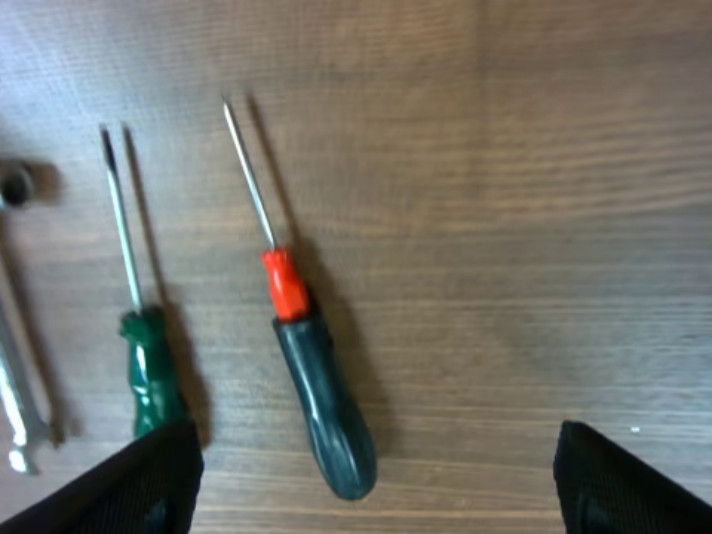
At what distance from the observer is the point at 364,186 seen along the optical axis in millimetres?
158

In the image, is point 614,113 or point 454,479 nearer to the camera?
point 614,113

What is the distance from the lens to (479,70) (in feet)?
0.464

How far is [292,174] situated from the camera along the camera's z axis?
0.160m

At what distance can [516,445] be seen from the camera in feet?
0.591

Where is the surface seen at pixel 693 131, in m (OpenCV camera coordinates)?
(0.100, -0.040, 0.137)

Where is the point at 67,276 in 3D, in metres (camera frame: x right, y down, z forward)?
(-0.109, 0.004, 0.186)

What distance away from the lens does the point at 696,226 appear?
5.73 inches

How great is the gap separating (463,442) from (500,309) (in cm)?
5.7

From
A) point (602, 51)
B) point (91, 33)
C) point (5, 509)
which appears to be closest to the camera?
point (602, 51)

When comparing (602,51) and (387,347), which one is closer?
(602,51)

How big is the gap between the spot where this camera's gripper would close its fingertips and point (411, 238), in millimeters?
81

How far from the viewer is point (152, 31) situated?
15.3cm

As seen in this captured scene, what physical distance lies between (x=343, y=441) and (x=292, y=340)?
0.041 m

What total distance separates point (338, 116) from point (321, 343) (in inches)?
2.92

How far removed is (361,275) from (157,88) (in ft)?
0.297

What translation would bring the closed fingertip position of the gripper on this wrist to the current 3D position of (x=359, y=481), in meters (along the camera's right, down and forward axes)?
(-0.003, 0.043, 0.078)

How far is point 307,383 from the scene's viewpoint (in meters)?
0.164

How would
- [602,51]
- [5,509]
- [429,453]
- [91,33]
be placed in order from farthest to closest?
[5,509]
[429,453]
[91,33]
[602,51]

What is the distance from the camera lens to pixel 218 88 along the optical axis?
0.155 m

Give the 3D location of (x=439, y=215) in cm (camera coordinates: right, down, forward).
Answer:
(2.8, -1.7, 15.7)

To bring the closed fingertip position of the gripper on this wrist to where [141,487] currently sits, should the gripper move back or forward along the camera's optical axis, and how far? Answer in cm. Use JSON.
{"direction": "back", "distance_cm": 2.1}

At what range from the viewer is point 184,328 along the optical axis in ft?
0.609

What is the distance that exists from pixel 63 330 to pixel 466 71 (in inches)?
7.03

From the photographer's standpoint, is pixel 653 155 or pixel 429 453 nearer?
pixel 653 155

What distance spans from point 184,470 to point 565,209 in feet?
0.421

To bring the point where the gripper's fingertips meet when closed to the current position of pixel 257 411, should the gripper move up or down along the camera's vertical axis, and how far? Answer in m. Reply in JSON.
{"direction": "down", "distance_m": 0.023}
